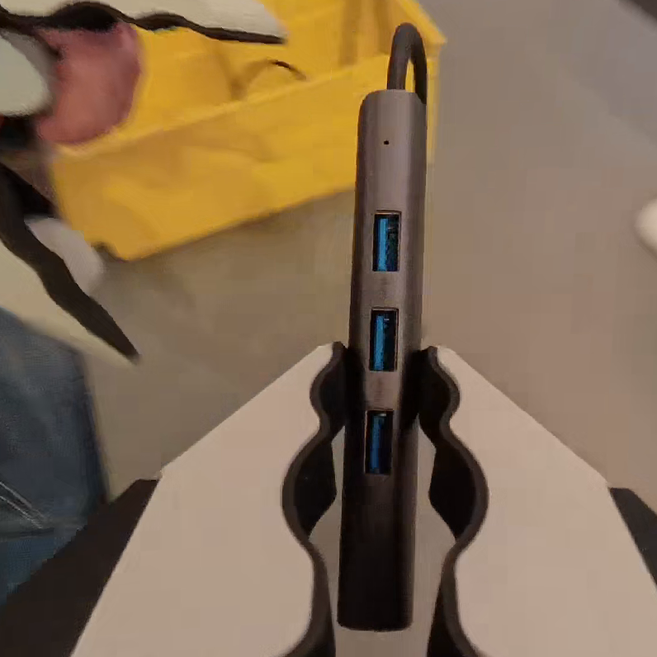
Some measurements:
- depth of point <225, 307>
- 50.7 cm
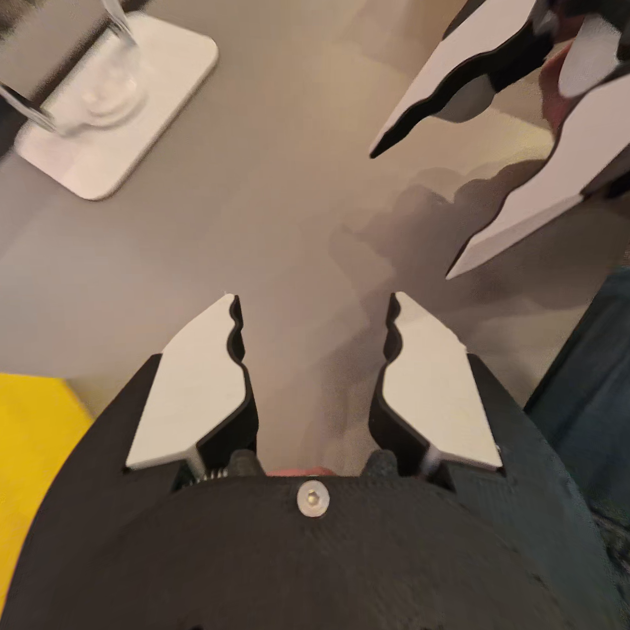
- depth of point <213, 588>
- 3.9 cm
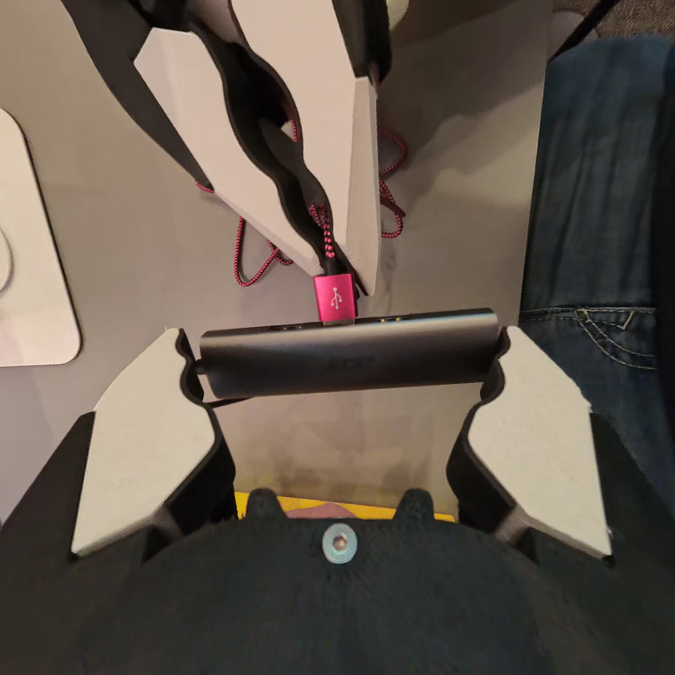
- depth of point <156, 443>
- 7.0 cm
